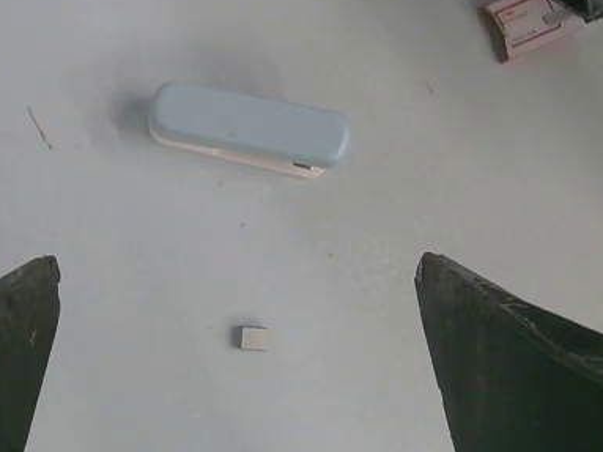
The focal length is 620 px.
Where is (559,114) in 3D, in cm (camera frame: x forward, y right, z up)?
(43.2, 17.5, 7.7)

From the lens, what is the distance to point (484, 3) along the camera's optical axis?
1.371 ft

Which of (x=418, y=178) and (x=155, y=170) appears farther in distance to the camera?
(x=418, y=178)

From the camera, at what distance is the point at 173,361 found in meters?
0.340

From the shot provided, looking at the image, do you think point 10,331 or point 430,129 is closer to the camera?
point 10,331

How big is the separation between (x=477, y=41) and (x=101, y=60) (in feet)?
0.807

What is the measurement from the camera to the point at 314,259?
1.214 feet

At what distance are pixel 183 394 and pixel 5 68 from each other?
20.4cm

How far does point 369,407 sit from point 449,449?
2.37 inches

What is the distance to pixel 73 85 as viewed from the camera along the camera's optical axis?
329 millimetres

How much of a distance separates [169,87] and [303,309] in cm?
14.9

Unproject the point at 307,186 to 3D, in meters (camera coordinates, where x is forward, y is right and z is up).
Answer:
(0.371, 0.003, 0.024)

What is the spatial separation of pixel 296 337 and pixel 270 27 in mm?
186

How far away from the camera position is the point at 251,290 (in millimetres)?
357

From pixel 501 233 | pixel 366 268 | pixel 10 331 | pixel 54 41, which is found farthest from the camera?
pixel 501 233

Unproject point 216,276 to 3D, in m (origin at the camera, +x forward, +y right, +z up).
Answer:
(0.351, -0.049, -0.028)

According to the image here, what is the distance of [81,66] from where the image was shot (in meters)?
0.331

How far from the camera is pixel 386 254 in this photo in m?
0.386

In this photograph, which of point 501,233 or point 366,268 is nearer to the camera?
point 366,268

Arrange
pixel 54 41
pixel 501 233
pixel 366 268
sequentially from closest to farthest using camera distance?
1. pixel 54 41
2. pixel 366 268
3. pixel 501 233

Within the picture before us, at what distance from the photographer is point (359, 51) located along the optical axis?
38.6 centimetres

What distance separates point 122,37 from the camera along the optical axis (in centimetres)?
33.9

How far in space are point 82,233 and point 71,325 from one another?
4.9cm
